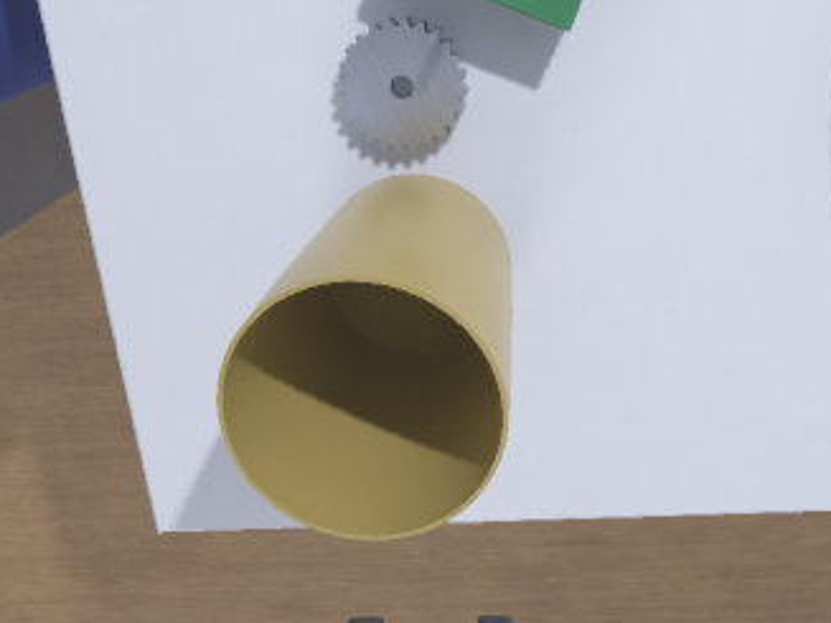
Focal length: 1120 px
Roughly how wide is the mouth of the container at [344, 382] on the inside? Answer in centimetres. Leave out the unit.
8.1
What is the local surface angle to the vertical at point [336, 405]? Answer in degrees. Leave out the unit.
2
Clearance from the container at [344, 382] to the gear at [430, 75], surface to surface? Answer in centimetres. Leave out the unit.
1.0
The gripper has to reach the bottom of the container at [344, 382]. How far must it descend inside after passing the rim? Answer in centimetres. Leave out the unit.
12.8
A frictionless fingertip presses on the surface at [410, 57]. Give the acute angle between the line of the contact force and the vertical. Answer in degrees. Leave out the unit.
0
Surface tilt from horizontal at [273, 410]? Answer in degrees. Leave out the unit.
89
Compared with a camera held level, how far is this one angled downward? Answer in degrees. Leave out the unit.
68
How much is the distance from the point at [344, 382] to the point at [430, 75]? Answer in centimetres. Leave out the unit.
11.6
